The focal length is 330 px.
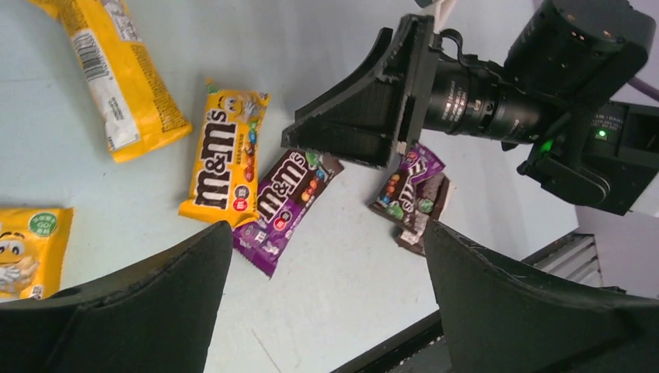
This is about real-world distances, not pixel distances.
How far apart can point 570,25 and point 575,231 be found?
64.8 cm

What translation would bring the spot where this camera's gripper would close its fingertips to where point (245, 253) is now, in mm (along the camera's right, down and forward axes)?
(-73, 40, 143)

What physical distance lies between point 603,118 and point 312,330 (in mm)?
305

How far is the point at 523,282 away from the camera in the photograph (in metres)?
0.078

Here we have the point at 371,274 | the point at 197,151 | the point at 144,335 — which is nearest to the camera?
the point at 144,335

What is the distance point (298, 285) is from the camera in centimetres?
33.1

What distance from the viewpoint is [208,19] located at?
31.0 cm

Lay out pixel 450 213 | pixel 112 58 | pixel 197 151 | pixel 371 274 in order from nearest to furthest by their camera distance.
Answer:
pixel 112 58, pixel 197 151, pixel 371 274, pixel 450 213

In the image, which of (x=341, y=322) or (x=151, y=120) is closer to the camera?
(x=151, y=120)

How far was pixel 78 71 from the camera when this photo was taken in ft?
0.826

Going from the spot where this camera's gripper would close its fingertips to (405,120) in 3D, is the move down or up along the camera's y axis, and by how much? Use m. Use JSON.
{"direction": "up", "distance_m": 0.064}

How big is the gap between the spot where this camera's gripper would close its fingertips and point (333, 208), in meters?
0.214

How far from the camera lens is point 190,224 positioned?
0.928 ft

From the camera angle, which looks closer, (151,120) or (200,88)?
(151,120)

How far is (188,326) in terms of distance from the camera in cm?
10.3

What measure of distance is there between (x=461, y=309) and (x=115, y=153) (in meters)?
0.258

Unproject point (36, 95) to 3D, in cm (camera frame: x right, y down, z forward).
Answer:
(-21.1, -6.6, 23.7)

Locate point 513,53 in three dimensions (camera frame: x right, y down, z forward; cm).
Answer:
(12.8, -9.5, 23.4)

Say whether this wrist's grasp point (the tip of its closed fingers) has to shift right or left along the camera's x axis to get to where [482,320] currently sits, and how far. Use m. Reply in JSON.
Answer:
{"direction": "right", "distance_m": 0.044}

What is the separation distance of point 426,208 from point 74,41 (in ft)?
1.225

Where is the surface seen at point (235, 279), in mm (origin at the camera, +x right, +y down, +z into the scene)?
(-86, 82, 298)

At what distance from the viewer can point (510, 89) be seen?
0.251 meters

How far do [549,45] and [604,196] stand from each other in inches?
4.68

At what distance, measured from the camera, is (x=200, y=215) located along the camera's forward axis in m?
0.272

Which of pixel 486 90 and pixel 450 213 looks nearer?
pixel 486 90

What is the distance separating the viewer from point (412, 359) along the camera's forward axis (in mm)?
397

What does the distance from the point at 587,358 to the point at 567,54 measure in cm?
21.0
